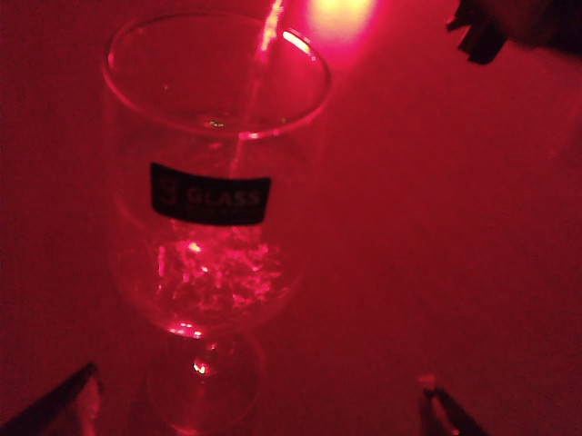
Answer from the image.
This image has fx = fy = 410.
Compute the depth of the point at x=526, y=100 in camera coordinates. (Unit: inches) around 22.9 in
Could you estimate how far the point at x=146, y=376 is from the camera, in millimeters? around 267 mm
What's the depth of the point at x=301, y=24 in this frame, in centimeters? around 61.4 cm
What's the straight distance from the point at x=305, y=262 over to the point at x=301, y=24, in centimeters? around 42.3 cm
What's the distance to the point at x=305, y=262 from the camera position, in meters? around 0.343 m
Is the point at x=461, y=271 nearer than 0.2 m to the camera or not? no
